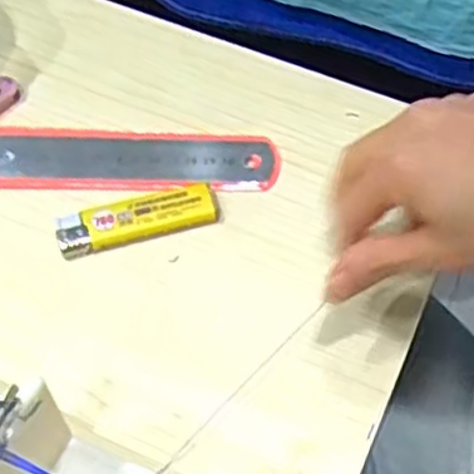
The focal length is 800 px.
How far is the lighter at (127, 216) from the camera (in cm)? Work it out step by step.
Edges: (55, 238), (216, 200)
Real span ≈ 8.4 cm
Span in the image = √((216 − 55)² + (238 − 200)²) = 165 px
Depth = focal length × real span / span in the image = 800 × 8.4 / 165 = 40.7 cm
